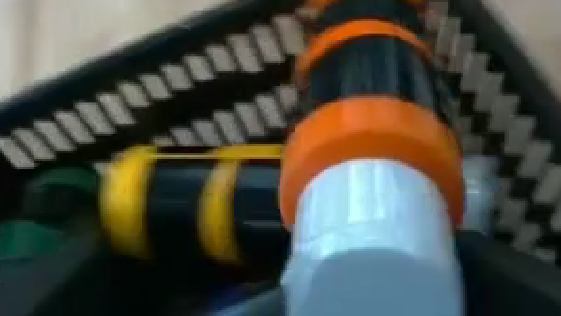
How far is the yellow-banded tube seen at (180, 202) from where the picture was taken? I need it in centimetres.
Around 16.2 centimetres.
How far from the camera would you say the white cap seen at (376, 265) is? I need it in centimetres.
About 9.1 centimetres.
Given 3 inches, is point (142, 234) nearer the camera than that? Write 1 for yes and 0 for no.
0
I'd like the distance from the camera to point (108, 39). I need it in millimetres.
258 millimetres or so.
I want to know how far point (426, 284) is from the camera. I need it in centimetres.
9.2 centimetres.
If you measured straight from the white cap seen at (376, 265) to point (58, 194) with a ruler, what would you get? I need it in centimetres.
Straight line: 11.0 centimetres.
